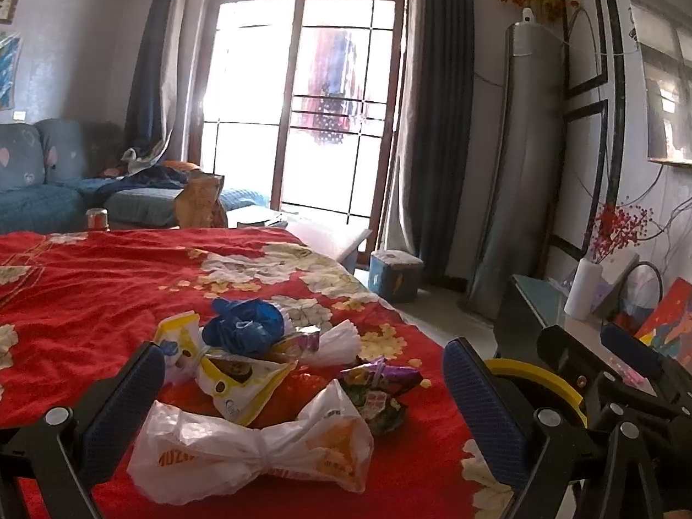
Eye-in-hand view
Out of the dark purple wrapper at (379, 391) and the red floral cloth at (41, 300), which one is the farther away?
the red floral cloth
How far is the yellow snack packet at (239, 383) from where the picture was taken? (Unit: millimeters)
about 242 millimetres
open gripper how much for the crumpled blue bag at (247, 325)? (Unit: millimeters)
about 66 millimetres
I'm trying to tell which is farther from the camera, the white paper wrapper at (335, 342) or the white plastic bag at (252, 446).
the white paper wrapper
